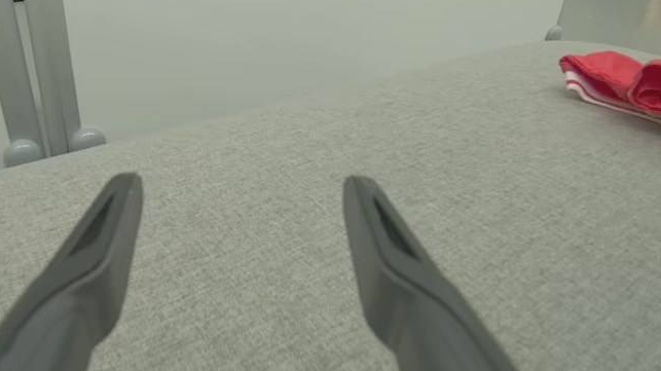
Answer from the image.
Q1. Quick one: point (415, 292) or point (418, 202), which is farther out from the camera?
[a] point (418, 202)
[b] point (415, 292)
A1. a

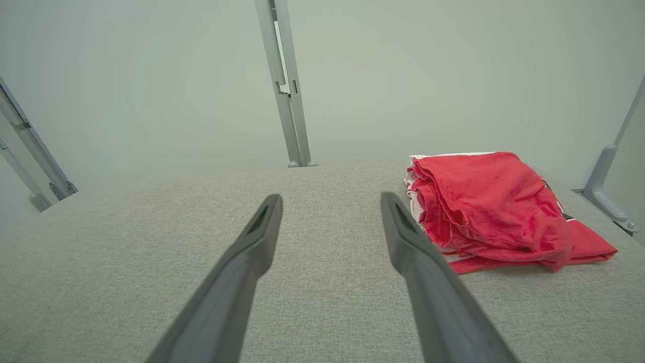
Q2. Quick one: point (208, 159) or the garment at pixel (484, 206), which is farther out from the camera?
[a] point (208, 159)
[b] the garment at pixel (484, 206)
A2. a

